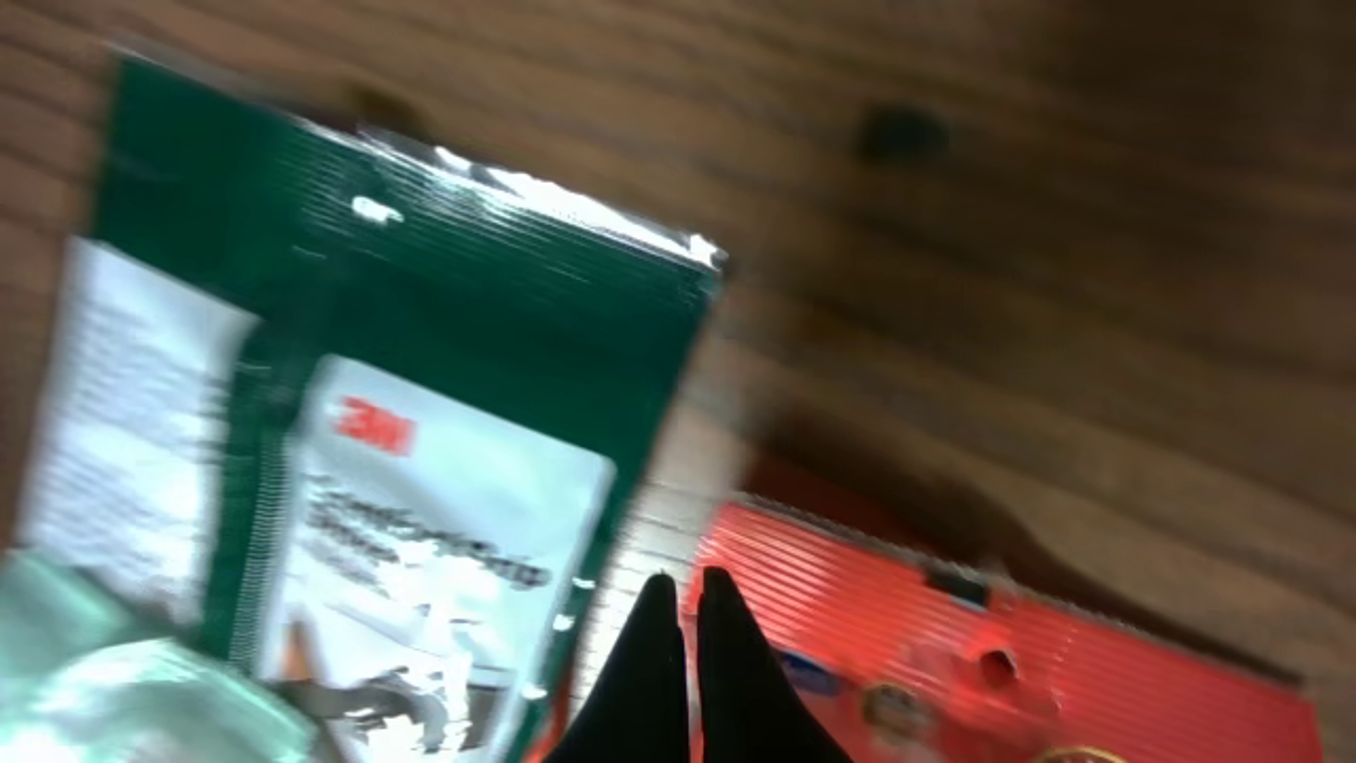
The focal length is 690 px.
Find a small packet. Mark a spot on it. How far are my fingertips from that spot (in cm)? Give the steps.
Where the fingertips would meet: pixel (670, 631), depth: about 9.5 cm
Small packet: pixel (378, 329), depth: about 13.7 cm
Forward = object depth - fingertip depth = 13.7 - 9.5 = 4.2 cm
Right of the fingertips: about -5.8 cm
Down from the fingertips: about -4.5 cm
Distance = sqrt(forward^2 + right^2 + down^2) = sqrt(4.2^2 + (-5.8)^2 + (-4.5)^2) = 8.5 cm
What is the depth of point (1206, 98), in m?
0.12
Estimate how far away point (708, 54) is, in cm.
13.2
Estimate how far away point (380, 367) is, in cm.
13.6
